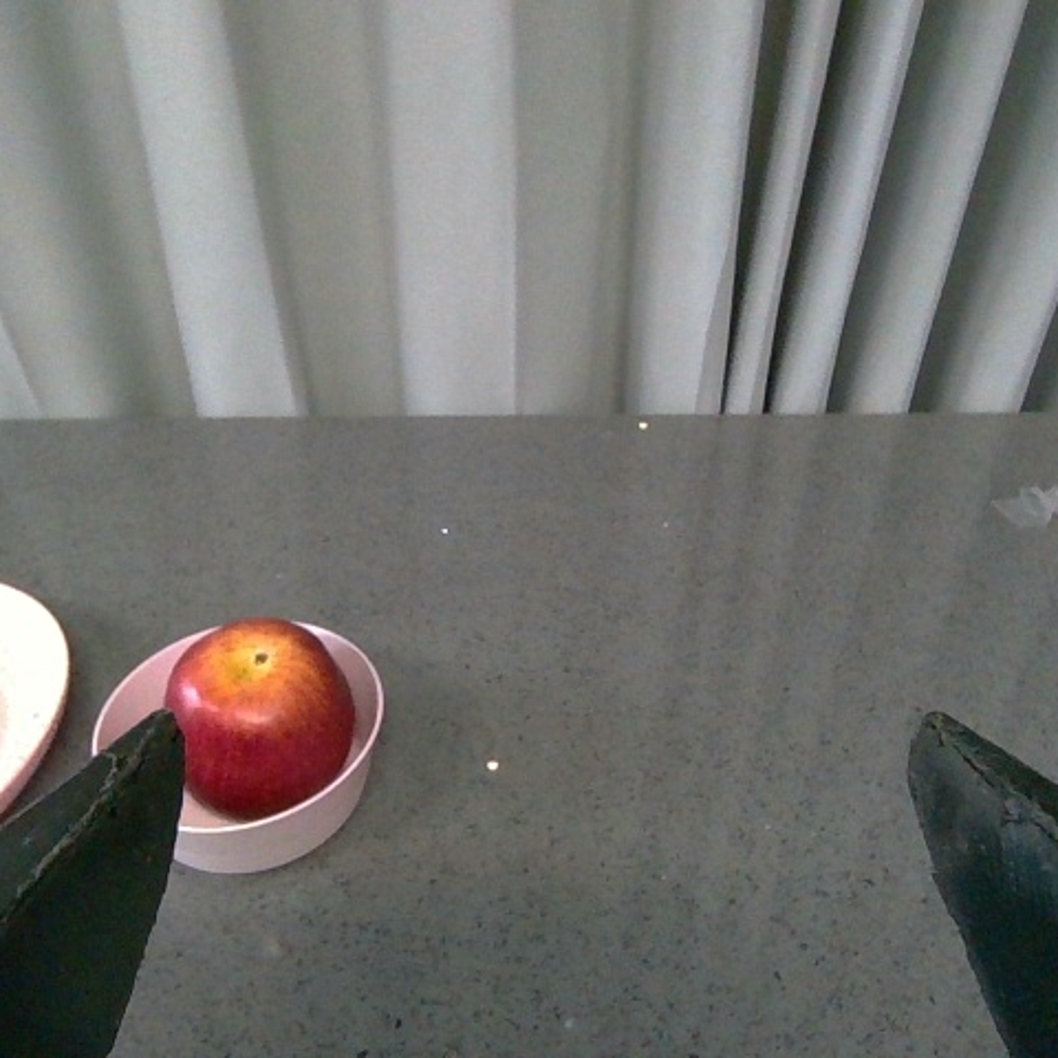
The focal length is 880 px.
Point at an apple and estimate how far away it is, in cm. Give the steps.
Position in the image: (256, 693)
Edge pixels: (238, 623), (287, 808)
Span in the image = sqrt((287 - 238)^2 + (808 - 623)^2) = 191 px
Actual span: about 7.8 cm
Distance from the camera = focal length * actual span / span in the image = 880 * 7.8 / 191 = 35.9 cm
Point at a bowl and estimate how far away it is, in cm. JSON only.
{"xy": [217, 843], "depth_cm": 33.9}
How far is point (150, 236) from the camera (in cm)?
66.1
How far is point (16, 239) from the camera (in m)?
0.628
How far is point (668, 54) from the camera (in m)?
0.553
